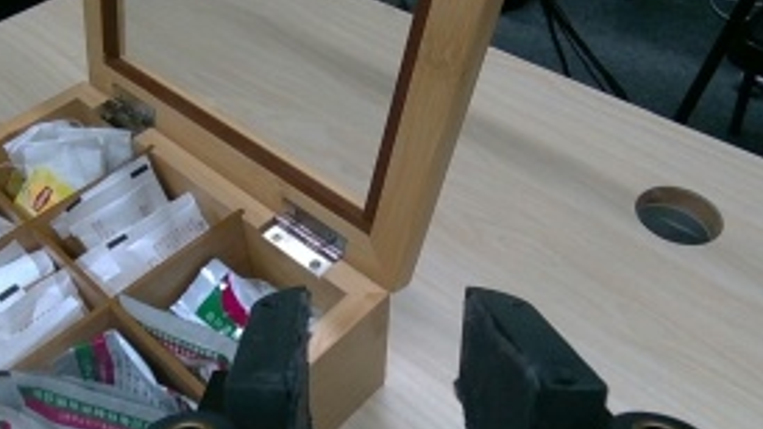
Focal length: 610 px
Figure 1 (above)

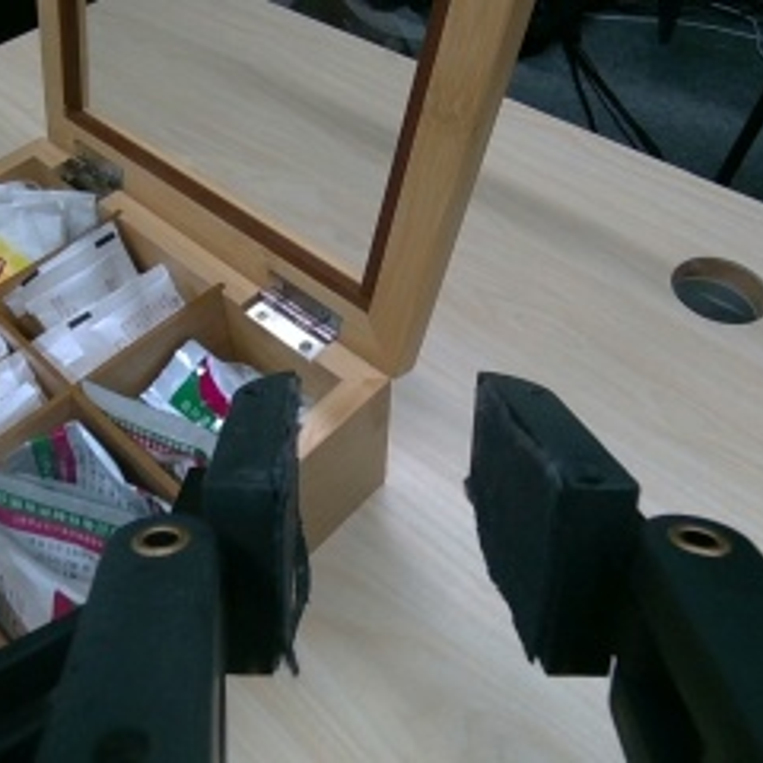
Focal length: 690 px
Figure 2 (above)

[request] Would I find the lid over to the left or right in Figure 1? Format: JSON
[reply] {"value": "left"}
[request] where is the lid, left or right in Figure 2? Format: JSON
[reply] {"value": "left"}
